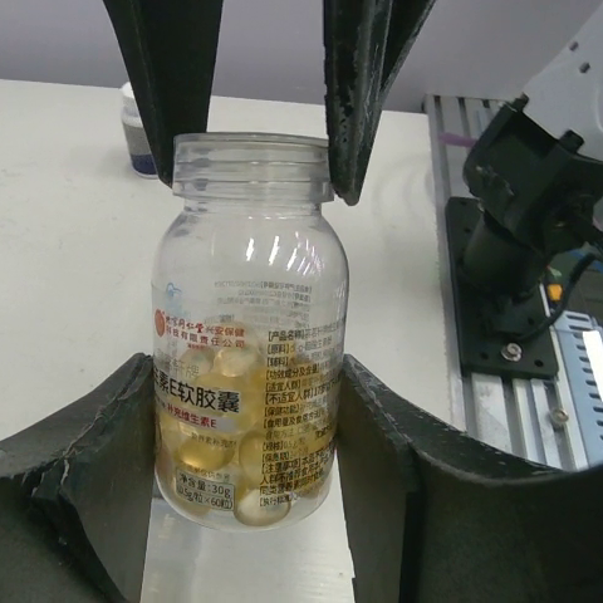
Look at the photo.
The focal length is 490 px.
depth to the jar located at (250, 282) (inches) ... 4.2
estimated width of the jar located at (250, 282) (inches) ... 1.8
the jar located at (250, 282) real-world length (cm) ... 9.2
